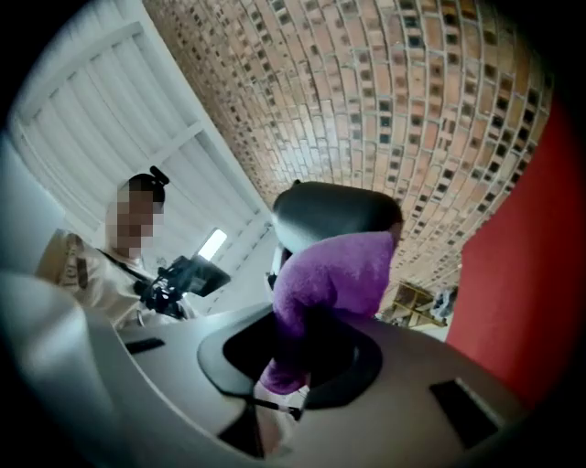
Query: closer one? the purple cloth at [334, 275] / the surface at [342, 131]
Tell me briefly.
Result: Pretty sure it's the purple cloth at [334, 275].
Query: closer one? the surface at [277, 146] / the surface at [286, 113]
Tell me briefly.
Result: Pretty sure it's the surface at [286, 113].
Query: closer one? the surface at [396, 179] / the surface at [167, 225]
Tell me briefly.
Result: Pretty sure it's the surface at [396, 179].
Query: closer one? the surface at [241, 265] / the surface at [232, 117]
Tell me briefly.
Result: Pretty sure it's the surface at [232, 117].
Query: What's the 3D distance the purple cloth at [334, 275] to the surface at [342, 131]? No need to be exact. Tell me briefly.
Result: About 0.70 m apart.
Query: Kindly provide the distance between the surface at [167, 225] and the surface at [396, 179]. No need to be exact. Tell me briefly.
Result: Straight line: 2.14 m.
